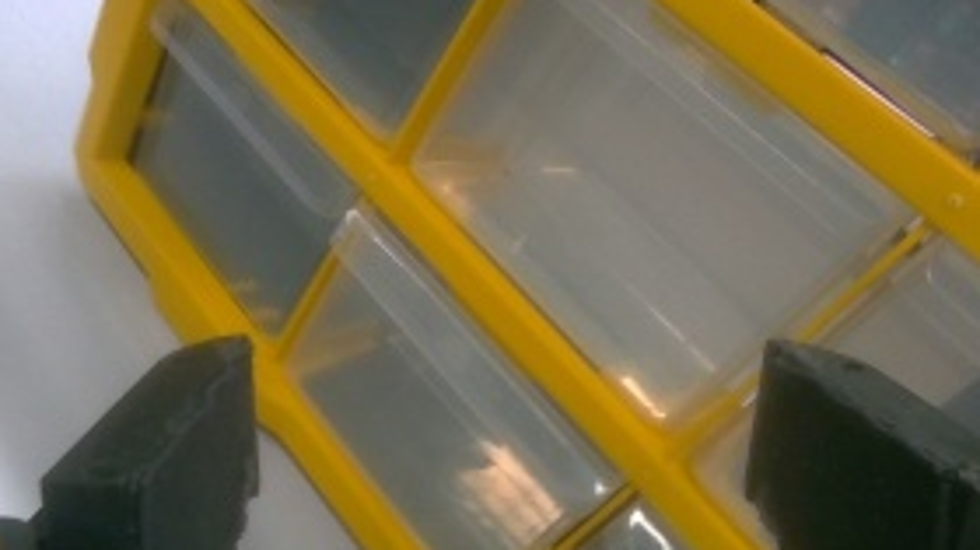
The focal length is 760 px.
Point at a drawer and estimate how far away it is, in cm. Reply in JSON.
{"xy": [666, 211], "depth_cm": 19.8}
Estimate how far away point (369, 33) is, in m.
0.244
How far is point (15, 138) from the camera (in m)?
0.336
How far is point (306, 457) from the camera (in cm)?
28.2
